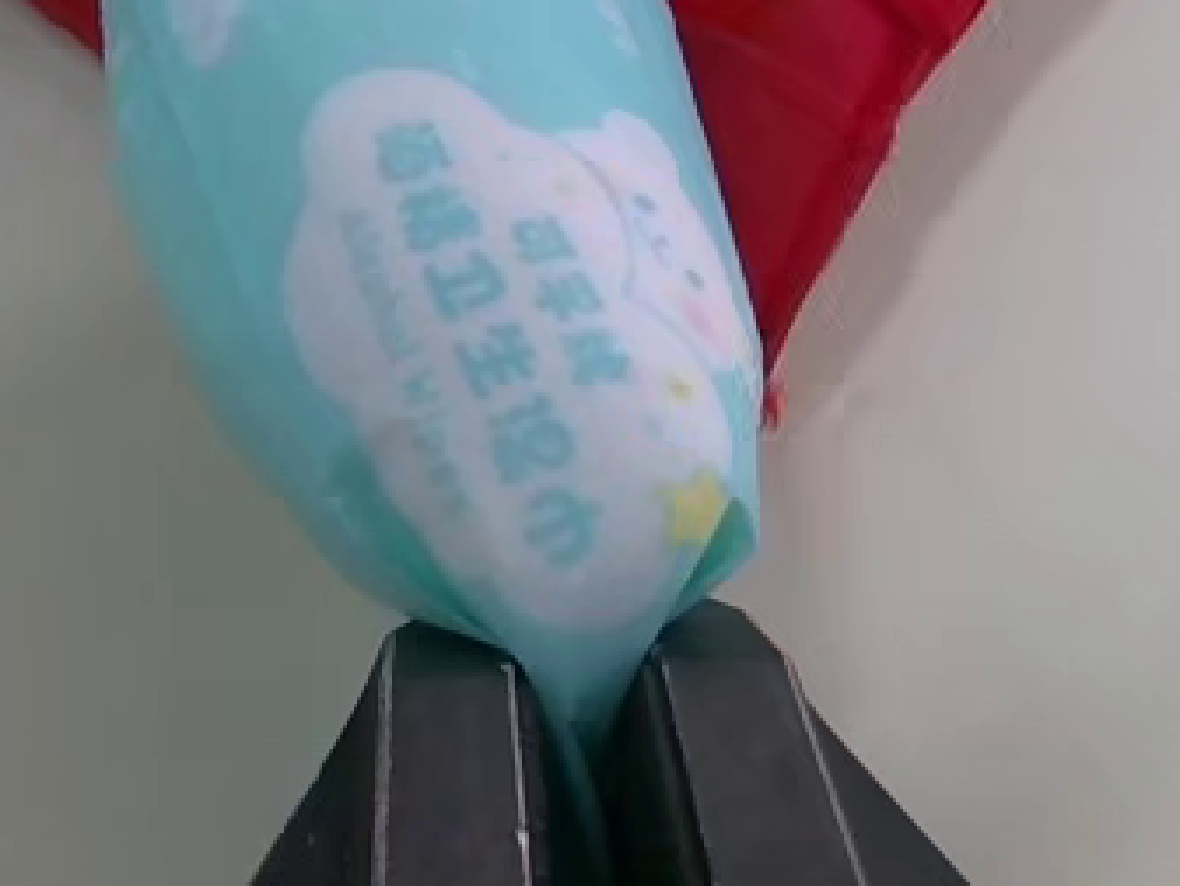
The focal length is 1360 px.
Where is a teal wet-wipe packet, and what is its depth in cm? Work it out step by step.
Pixel: (414, 169)
Endpoints: (300, 516), (762, 387)
Apparent span = sqrt((762 - 300)**2 + (516 - 387)**2) = 480 px
True span ~ 3.0 cm
Distance = focal length * true span / apparent span = 1360 * 3.0 / 480 = 8.5 cm
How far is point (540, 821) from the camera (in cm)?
6.7
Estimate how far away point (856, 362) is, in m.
0.12
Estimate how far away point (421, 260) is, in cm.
7.7
